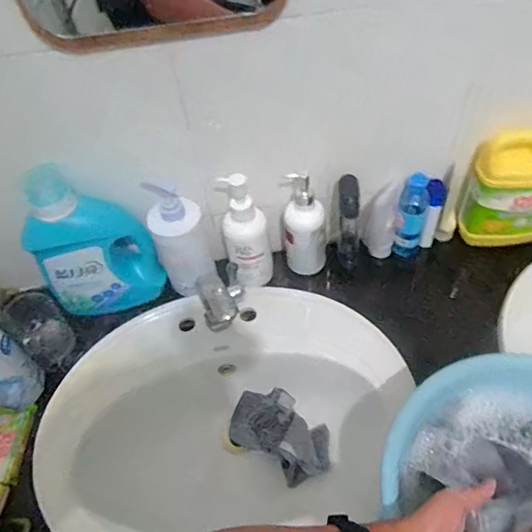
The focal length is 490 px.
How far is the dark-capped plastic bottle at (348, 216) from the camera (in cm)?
82.2
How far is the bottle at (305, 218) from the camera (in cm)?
80.8
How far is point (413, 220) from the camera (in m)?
0.804
